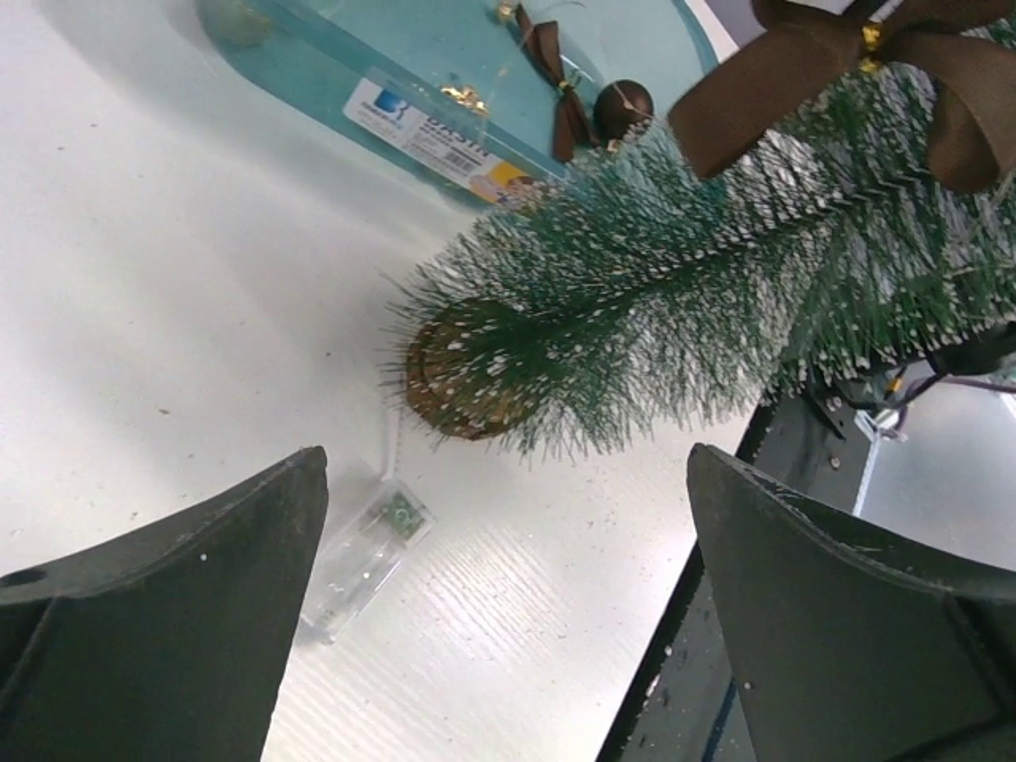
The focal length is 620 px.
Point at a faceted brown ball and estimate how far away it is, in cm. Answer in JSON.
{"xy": [623, 107], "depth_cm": 47.5}
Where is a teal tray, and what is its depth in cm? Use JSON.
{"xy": [372, 67], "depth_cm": 29.8}
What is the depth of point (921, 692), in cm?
6.6
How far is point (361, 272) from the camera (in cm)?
34.9
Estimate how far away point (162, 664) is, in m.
0.079
